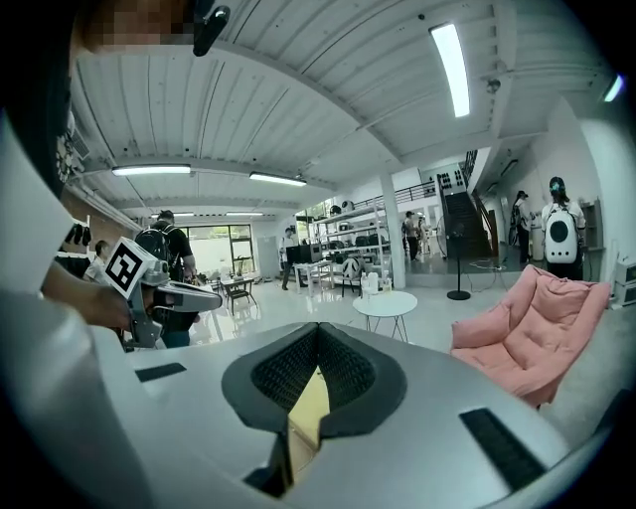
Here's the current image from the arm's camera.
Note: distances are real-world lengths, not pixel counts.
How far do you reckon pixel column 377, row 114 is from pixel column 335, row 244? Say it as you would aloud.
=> Two hundred ninety-one centimetres
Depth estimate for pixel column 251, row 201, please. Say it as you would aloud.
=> Four hundred fifty-five centimetres
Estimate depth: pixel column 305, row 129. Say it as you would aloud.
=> One hundred ninety-one centimetres
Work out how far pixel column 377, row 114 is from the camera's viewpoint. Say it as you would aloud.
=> One hundred sixty-four centimetres
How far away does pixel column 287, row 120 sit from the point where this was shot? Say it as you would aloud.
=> One hundred sixty-nine centimetres
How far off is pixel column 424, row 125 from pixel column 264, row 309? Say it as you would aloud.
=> Four hundred fifty-six centimetres
